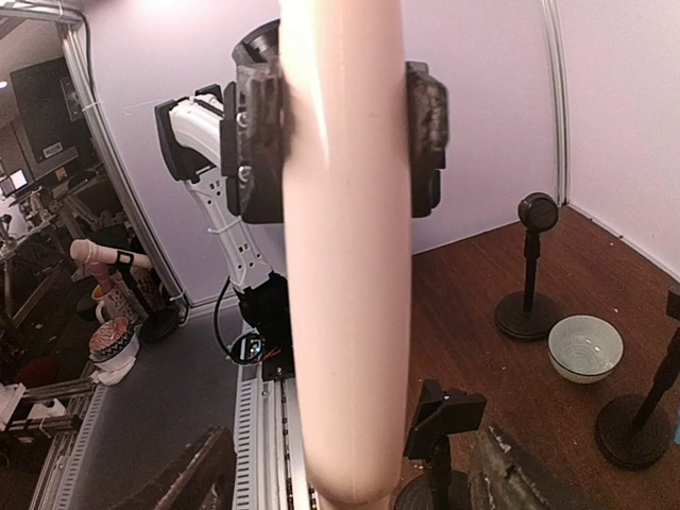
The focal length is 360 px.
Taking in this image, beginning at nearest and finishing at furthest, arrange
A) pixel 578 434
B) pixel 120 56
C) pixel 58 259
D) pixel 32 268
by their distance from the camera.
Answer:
pixel 578 434 → pixel 120 56 → pixel 32 268 → pixel 58 259

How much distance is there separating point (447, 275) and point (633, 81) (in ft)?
1.84

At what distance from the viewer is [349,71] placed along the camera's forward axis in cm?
7.3

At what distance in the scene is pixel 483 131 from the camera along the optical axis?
0.75 metres

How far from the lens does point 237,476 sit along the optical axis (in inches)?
16.55

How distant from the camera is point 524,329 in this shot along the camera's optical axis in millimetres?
508

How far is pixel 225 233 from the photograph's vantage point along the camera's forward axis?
0.51 m

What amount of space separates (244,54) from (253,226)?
1.906 ft

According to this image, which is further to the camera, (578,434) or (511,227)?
(511,227)

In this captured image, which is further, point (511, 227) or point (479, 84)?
point (511, 227)

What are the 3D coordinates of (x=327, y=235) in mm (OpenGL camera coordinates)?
(-4, 4, -80)

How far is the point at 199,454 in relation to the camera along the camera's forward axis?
0.255 ft

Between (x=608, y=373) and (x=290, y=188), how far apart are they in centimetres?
47.0

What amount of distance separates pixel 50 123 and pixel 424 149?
2.922ft

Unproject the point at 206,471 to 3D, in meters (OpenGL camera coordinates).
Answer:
(-0.037, -0.058, -0.079)

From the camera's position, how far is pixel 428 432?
207mm

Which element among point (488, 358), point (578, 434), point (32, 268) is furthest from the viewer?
point (32, 268)

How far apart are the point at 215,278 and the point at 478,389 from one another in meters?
0.62

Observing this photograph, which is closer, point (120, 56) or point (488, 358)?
point (488, 358)

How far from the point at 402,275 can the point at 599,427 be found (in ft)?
1.46

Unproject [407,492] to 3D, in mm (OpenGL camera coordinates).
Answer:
(72, -276, -348)

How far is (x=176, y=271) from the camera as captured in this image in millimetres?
782

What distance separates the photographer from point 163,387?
60.4 cm
